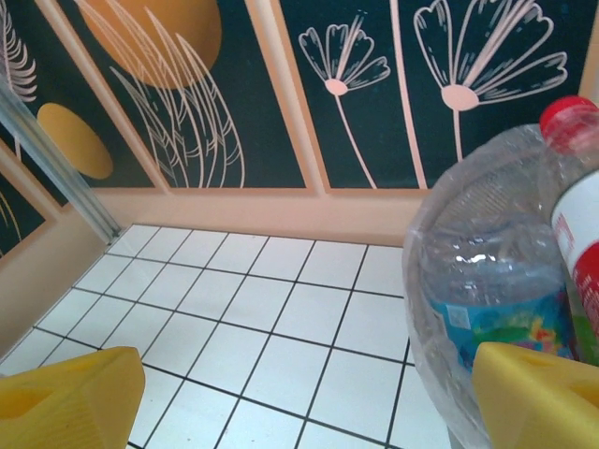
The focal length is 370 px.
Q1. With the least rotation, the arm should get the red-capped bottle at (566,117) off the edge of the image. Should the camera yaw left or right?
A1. left

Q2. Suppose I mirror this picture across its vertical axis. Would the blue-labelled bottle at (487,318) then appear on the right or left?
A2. left

